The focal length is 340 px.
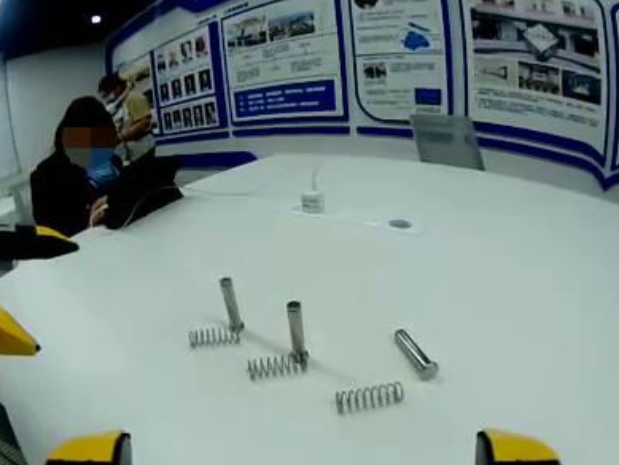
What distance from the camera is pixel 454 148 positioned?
4.698 feet

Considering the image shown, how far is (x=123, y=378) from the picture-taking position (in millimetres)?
262

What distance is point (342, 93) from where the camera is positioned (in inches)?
90.76

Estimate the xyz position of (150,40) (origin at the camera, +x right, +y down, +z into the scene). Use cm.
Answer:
(-178.6, -228.6, 309.1)

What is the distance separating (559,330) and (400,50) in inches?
84.96

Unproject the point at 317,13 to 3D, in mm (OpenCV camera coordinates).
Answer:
(63, -1646, 2110)

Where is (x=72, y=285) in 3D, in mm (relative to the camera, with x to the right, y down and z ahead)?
(-392, 74, 447)

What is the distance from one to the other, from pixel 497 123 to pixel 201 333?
83.86 inches

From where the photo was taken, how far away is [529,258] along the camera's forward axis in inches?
16.74

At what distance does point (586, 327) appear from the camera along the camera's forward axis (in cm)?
27.2

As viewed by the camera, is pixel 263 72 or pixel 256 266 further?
pixel 263 72

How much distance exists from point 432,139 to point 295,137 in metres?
1.501

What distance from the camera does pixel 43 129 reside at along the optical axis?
10.627 ft

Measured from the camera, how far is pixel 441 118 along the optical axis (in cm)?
143.3

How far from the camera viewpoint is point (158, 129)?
140.96 inches

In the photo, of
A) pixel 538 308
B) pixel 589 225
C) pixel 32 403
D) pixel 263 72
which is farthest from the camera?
pixel 263 72

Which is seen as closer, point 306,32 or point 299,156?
point 299,156

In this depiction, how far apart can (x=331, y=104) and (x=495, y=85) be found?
1.191 metres

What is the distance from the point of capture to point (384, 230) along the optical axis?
0.546m

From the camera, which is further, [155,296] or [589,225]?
[589,225]

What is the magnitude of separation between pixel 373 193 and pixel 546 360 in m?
0.549

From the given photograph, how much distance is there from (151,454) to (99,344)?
17.6 centimetres

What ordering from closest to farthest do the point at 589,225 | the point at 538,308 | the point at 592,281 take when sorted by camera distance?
the point at 538,308 → the point at 592,281 → the point at 589,225
